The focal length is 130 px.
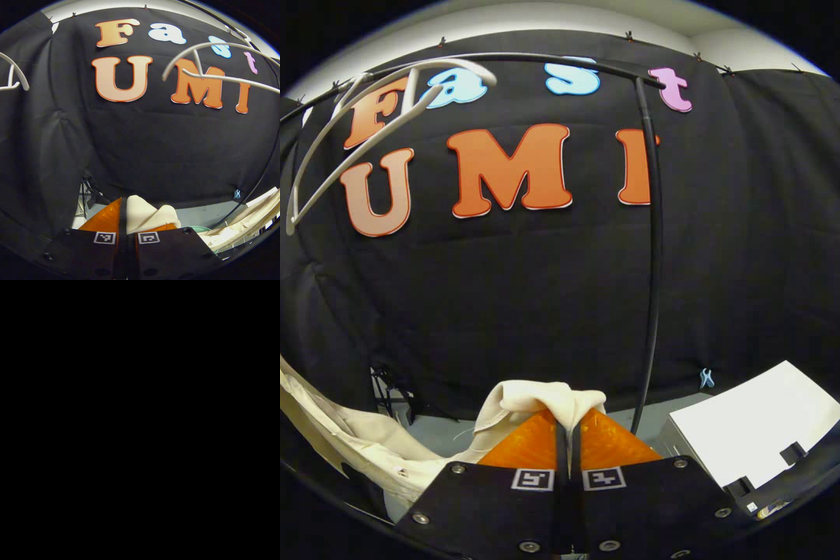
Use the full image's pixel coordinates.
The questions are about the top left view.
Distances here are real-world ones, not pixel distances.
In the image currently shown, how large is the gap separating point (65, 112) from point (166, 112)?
22.24 inches

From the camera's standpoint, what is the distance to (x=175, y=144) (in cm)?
75.2

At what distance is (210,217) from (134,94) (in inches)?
57.39

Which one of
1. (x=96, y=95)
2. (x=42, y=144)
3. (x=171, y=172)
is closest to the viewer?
(x=42, y=144)

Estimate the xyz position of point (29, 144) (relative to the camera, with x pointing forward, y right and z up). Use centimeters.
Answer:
(41.4, -51.8, -2.3)

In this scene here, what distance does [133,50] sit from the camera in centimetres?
51.4

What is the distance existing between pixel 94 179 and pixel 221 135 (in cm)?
98.3

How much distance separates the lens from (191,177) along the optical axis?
2.886 feet

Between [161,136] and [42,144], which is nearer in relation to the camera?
[42,144]

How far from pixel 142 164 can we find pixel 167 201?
22.51 inches

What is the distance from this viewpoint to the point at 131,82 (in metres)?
0.601

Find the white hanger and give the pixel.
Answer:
[228, 77]

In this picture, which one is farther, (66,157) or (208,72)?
(66,157)

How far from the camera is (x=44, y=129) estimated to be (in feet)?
1.628

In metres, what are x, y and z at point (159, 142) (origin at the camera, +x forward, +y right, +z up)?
(0.751, 0.122, -0.020)

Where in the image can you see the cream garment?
[147, 212]

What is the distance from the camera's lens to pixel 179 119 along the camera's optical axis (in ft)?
2.228

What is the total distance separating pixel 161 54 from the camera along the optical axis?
52.3cm

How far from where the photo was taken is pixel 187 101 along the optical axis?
62.0 cm
